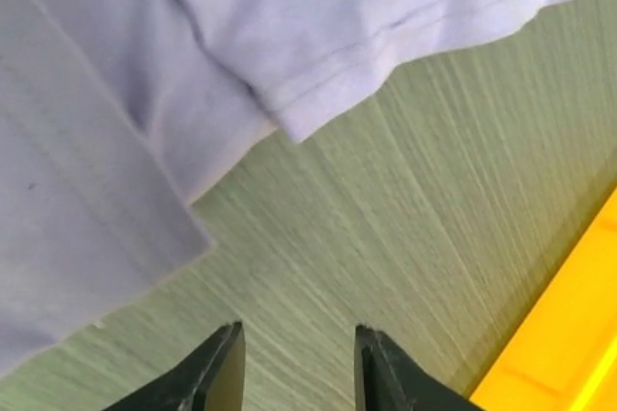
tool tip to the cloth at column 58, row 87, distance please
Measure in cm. 8.4 centimeters.
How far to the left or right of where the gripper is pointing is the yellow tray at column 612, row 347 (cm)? Approximately 17.5 centimeters right.
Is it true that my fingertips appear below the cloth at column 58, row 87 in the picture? Yes.
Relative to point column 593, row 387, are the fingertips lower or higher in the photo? In the photo, the fingertips appear higher than point column 593, row 387.
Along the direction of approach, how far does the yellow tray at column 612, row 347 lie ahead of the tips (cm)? That'd be 9.1 centimeters.
